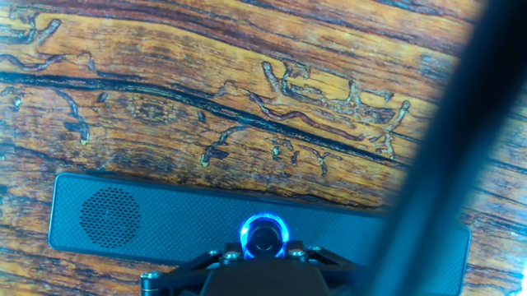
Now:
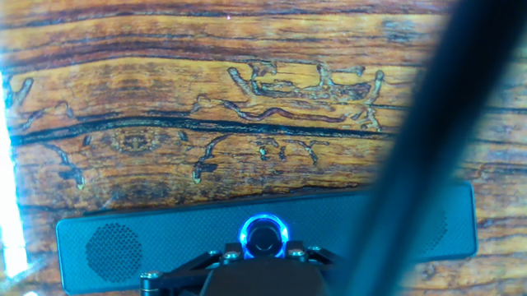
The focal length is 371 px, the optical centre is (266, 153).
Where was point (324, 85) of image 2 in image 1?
[351, 102]
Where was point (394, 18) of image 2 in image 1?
[433, 54]
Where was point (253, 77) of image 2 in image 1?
[284, 77]
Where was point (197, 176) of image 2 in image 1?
[205, 160]
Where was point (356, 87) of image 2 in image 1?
[380, 111]
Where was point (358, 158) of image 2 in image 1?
[366, 179]
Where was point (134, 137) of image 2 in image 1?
[152, 106]
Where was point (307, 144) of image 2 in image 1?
[321, 154]
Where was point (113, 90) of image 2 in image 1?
[142, 53]
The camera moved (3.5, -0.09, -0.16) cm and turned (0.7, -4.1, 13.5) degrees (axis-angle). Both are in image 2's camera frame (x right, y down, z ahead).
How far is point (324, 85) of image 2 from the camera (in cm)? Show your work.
Same point in image 1: (351, 102)
Lens distortion: small
With the camera's turn undone = (351, 102) rotated by (-0.7, 4.1, -13.5) degrees = (365, 84)
Shift in x = 365 - 324 = 41 px
Pixels from centre = 365 - 266 = 99 px
Depth = (focal length × move right - pixels from centre × move ahead) / shift = (371 × 3.5 - 99 × (-0.16)) / 41 = (1298.5 - (-15.84)) / 41 = 1314.34 / 41 = 32.1 cm
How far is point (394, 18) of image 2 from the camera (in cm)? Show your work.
Same point in image 1: (433, 54)
Lens distortion: small
With the camera's turn undone = (433, 54) rotated by (-0.7, 4.1, -13.5) degrees = (437, 15)
Shift in x = 437 - 394 = 43 px
Pixels from centre = 437 - 266 = 171 px
Depth = (focal length × move right - pixels from centre × move ahead) / shift = (371 × 3.5 - 171 × (-0.16)) / 43 = (1298.5 - (-27.36)) / 43 = 1325.86 / 43 = 30.8 cm
